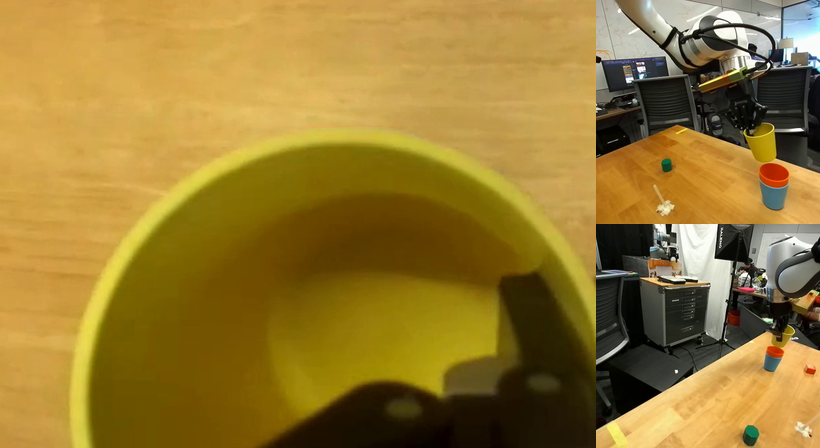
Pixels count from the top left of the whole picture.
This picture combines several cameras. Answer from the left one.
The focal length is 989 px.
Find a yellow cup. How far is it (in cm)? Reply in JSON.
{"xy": [183, 372], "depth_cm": 18.2}
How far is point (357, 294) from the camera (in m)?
0.217
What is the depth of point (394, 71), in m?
0.356
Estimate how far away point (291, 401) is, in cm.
22.2
